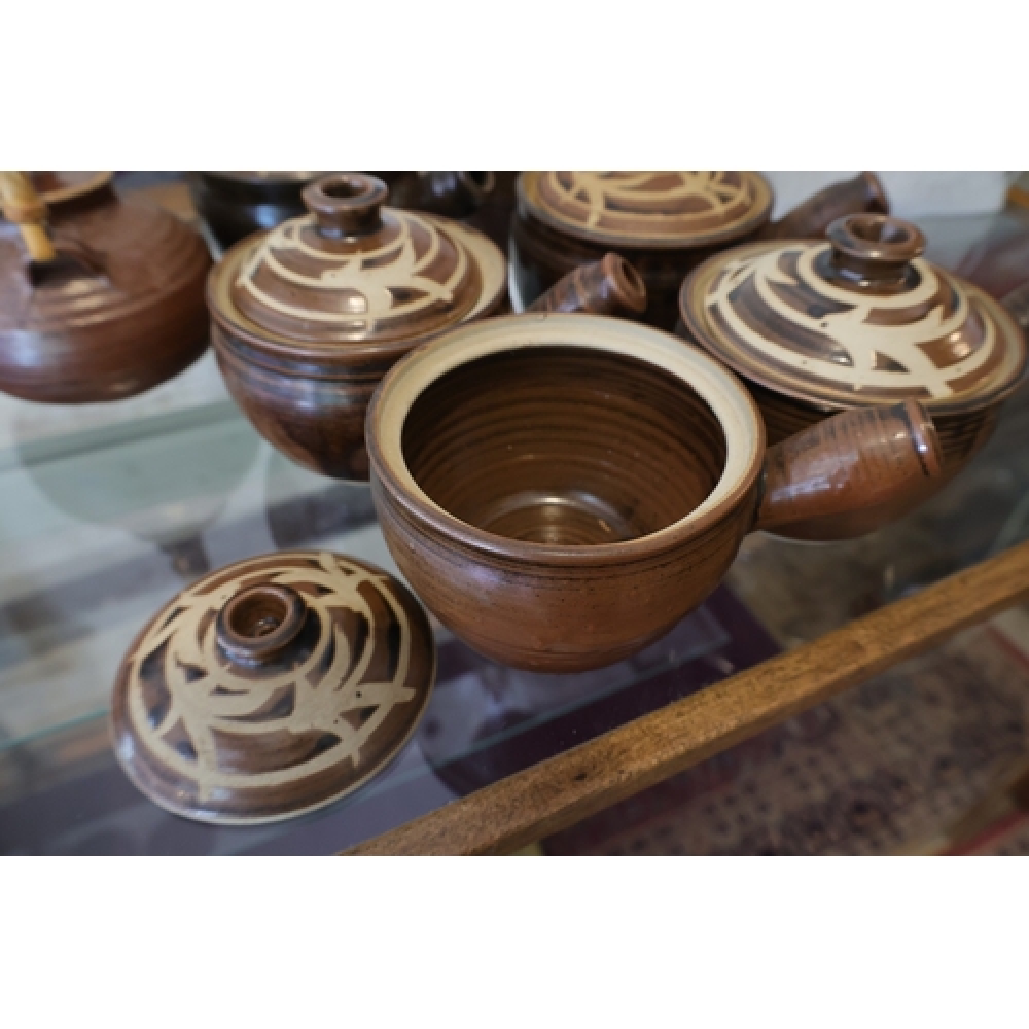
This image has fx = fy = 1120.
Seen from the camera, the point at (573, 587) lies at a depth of 0.328 m.
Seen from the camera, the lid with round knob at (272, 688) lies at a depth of 0.385 m.
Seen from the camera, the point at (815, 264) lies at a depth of 0.430 m.
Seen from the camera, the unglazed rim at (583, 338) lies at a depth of 0.404 m.
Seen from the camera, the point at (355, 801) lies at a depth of 0.397 m.
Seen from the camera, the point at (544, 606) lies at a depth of 0.333 m.
